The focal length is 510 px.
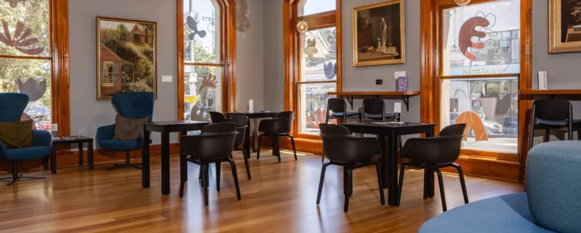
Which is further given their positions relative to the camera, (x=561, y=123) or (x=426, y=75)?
(x=426, y=75)

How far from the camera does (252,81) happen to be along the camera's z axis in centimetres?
961

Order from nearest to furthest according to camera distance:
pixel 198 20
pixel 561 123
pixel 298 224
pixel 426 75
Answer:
1. pixel 298 224
2. pixel 561 123
3. pixel 426 75
4. pixel 198 20

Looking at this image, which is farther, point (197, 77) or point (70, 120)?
point (197, 77)

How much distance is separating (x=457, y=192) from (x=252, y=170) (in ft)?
8.74

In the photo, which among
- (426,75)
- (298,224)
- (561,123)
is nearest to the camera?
(298,224)

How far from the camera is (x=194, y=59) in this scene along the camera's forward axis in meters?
8.88

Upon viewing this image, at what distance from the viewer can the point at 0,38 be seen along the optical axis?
6.85 m

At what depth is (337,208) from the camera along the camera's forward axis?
4.60m

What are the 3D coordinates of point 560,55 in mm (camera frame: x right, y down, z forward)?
(3016, -681, 5768)

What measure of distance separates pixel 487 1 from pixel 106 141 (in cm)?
532

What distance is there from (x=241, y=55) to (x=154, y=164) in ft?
9.49

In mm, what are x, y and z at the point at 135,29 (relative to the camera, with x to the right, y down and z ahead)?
(-2427, -1362, 7933)

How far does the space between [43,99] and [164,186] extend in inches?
124

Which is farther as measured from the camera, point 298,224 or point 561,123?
point 561,123

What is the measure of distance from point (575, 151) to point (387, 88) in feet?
20.2

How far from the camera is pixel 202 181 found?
5300mm

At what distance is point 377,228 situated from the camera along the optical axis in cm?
394

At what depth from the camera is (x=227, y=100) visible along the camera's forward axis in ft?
30.5

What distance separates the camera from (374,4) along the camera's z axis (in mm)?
7667

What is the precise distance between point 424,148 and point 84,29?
5455mm

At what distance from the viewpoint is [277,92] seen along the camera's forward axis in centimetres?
953

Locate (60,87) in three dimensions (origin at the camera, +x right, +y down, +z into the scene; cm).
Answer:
(-330, -42, 729)
